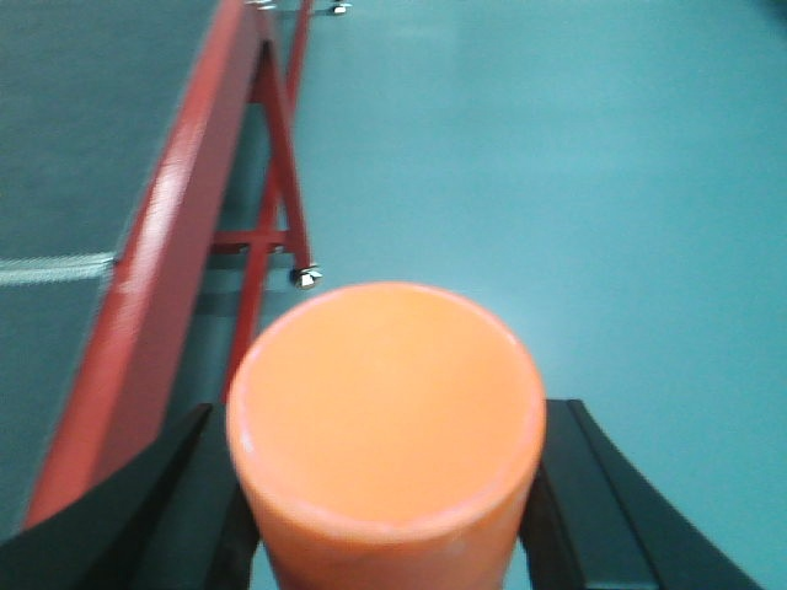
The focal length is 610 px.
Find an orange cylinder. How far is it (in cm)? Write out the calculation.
Position in the image: (386, 411)
Edges: (229, 436), (542, 436)
Apparent span = 542 - 229 = 313 px
Physical span ≈ 4.8 cm
Depth = focal length × physical span / apparent span = 610 × 4.8 / 313 = 9.4 cm
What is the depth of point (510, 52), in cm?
208.1
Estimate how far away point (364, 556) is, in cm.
8.2
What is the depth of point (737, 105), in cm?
184.0
